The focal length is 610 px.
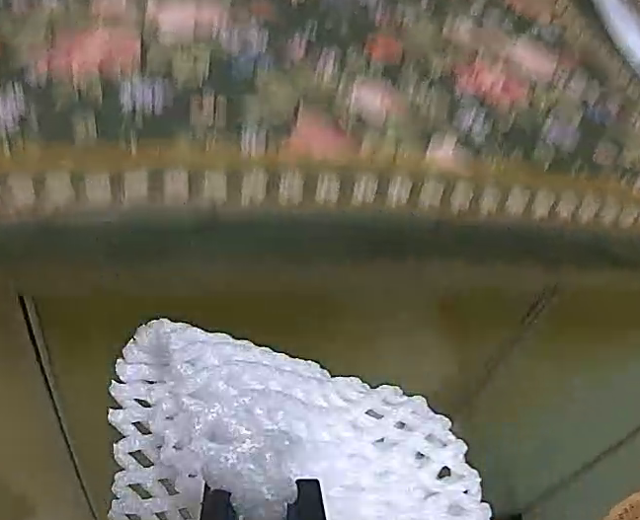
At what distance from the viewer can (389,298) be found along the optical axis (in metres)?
0.352

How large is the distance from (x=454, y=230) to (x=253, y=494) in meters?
0.208

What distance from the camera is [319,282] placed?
292 mm

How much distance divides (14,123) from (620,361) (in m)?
0.501

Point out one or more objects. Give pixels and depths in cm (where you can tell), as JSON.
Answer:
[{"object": "floral mat", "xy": [187, 68], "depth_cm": 32.2}, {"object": "white foam fruit net", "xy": [315, 461]}]

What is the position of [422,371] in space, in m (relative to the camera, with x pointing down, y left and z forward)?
(0.081, -0.076, 0.438)

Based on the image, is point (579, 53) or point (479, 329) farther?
point (579, 53)

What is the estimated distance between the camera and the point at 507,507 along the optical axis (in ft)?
2.915

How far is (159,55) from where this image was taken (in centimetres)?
32.7

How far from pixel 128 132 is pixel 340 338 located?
18.3 cm

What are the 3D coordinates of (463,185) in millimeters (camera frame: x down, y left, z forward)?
(-39, -74, 304)

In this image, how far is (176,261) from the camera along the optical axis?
0.259 metres

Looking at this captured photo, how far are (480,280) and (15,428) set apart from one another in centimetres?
34.7

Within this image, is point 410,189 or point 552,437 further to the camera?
point 552,437

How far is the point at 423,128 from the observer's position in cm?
33.0

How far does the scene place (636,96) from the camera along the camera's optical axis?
1.502 feet

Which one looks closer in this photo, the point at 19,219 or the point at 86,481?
the point at 19,219

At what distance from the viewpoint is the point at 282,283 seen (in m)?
0.287
